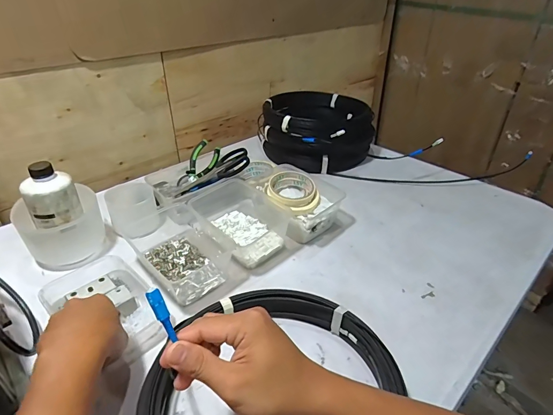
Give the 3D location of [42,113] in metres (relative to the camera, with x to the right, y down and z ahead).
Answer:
(-0.500, -0.201, 0.752)

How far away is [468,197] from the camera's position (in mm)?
740

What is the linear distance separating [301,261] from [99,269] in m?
0.326

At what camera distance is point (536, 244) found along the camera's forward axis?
617 mm

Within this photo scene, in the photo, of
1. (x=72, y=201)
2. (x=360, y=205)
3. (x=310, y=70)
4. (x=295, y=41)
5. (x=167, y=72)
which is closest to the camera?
(x=72, y=201)

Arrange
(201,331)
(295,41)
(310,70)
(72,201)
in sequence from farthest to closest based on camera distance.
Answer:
(310,70) > (295,41) > (72,201) > (201,331)

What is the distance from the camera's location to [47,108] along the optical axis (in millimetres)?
754

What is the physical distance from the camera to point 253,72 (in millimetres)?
1089

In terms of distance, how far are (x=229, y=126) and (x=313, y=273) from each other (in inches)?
26.59

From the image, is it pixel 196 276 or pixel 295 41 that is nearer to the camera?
pixel 196 276

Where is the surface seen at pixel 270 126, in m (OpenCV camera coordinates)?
(-0.014, -0.198, 0.862)

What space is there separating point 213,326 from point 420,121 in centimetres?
138.9

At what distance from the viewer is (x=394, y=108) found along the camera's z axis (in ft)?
4.980

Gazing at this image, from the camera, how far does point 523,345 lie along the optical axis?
122.9 cm

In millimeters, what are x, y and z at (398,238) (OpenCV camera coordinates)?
(222, 57, 638)

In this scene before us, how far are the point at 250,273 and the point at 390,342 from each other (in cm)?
23.5

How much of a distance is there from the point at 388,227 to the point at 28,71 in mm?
775

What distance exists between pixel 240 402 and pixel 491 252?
53.1cm

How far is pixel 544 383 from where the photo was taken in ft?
3.700

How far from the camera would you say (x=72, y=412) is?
279mm

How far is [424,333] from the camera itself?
479 millimetres

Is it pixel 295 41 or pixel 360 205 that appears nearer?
pixel 360 205

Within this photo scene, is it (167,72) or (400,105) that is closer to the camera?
(167,72)
